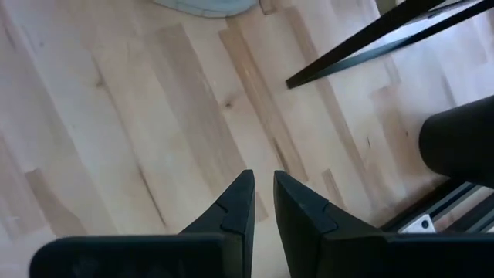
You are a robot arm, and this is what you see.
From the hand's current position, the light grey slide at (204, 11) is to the left.
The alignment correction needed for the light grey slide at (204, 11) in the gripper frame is 5.3 cm to the left and 8.5 cm up.
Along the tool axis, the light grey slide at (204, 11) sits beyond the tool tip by 18.8 cm.
